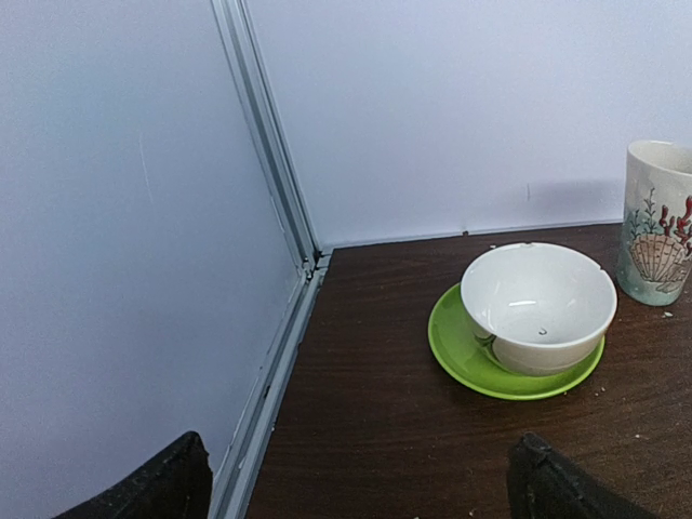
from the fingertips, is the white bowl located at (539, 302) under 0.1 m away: Nope
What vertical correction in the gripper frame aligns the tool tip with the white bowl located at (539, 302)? 0.054 m down
